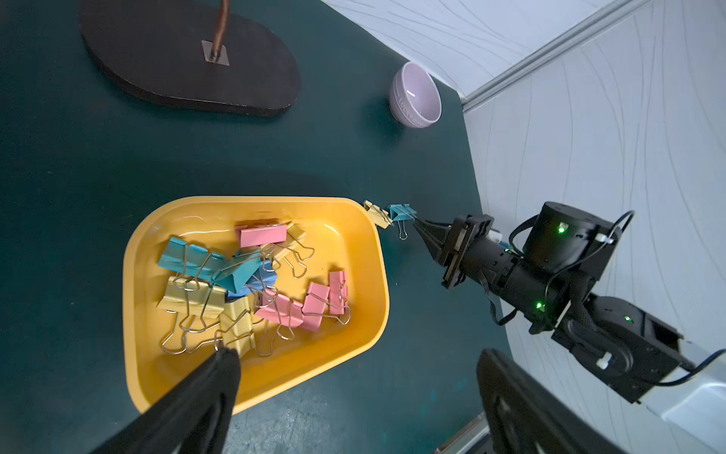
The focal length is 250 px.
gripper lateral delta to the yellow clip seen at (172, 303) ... left 162 millimeters
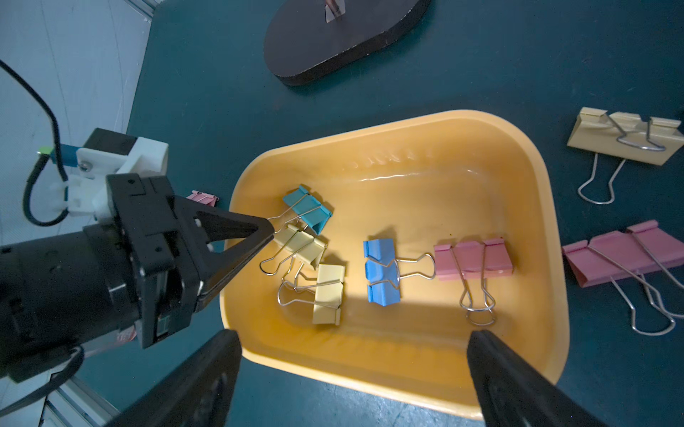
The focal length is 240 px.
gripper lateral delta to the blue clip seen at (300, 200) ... left 52 millimeters
